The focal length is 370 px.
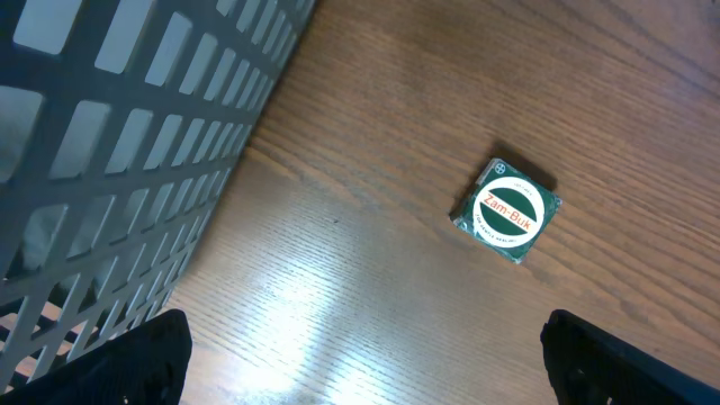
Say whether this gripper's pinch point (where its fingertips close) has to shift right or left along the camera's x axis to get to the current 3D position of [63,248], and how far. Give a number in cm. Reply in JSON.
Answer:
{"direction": "left", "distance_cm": 10.4}

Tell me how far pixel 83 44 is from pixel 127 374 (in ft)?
0.272

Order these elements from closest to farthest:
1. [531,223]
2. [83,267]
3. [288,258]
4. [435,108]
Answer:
[83,267]
[531,223]
[435,108]
[288,258]

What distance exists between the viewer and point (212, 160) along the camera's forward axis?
0.237 m

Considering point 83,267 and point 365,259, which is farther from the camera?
point 365,259

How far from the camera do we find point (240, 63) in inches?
7.84

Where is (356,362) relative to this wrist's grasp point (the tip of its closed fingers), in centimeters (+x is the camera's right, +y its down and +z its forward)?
(-0.5, 11.4, 24.3)

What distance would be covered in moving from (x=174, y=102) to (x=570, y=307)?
33.8 centimetres

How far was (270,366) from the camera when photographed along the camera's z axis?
1.132 feet

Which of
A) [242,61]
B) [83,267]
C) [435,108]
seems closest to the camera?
[83,267]

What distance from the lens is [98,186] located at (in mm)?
129

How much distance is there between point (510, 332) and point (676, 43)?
27.4cm

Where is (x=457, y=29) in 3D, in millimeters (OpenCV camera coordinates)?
(78, -145, 302)

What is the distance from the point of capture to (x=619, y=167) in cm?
30.4

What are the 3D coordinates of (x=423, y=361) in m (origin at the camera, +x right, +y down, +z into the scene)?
(0.056, 0.145, 0.334)

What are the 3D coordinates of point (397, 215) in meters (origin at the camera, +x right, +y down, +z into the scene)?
(0.031, 0.010, 0.321)

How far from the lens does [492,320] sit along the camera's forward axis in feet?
1.067

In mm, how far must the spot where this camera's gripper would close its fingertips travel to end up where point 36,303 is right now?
119

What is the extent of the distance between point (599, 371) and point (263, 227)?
29.5 centimetres

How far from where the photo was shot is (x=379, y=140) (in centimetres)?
31.6

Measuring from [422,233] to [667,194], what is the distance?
207 millimetres

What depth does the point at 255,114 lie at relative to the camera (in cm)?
28.3

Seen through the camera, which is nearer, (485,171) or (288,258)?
(485,171)

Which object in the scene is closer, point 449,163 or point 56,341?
point 56,341

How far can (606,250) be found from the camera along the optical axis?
0.311m

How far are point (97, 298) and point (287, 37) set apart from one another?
0.203 metres

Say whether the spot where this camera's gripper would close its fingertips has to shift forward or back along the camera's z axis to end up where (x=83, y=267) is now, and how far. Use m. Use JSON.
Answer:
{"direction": "forward", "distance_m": 0.051}
